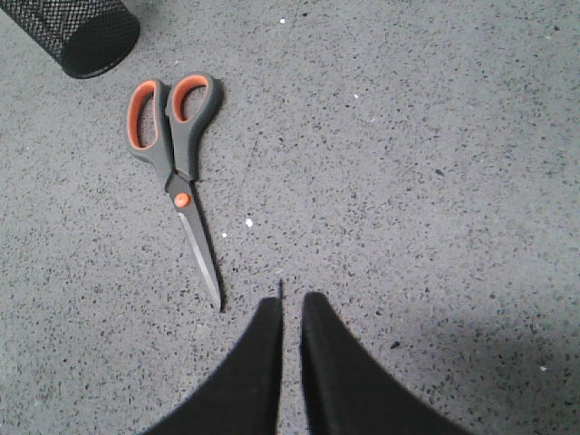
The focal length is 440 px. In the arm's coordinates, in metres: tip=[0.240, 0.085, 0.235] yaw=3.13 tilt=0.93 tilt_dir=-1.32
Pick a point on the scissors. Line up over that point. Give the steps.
Scissors: at (174, 169)
Spot straight below the gripper: (378, 390)
Offset right in the image: about -0.119 m
Offset up in the image: about 0.149 m
Image right, in the arm's axes = (cos(yaw), sin(yaw)) = (cos(3.13), sin(3.13)) = (-1.000, 0.012)
Image up, in the arm's axes = (-sin(yaw), cos(yaw)) = (-0.012, -1.000)
Move = offset right * image right + offset up * image up = -0.119 * (-1.000, 0.012) + 0.149 * (-0.012, -1.000) = (0.117, -0.150) m
New position = tip + move = (0.240, 0.085) + (0.117, -0.150) = (0.357, -0.065) m
Length of the move = sqrt(0.117^2 + (-0.150)^2) = 0.190 m
Lined up already (within 0.02 m)? 0.190 >= 0.02, so no
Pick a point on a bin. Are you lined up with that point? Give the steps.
Bin: at (77, 31)
Spot straight below the gripper: (378, 390)
Offset right in the image: about -0.212 m
Offset up in the image: about 0.296 m
Image right, in the arm's axes = (cos(yaw), sin(yaw)) = (cos(3.13), sin(3.13)) = (-1.000, 0.012)
Image up, in the arm's axes = (-sin(yaw), cos(yaw)) = (-0.012, -1.000)
Move = offset right * image right + offset up * image up = -0.212 * (-1.000, 0.012) + 0.296 * (-0.012, -1.000) = (0.208, -0.299) m
New position = tip + move = (0.240, 0.085) + (0.208, -0.299) = (0.448, -0.214) m
Length of the move = sqrt(0.208^2 + (-0.299)^2) = 0.364 m
Lined up (within 0.02 m)? 0.364 >= 0.02, so no
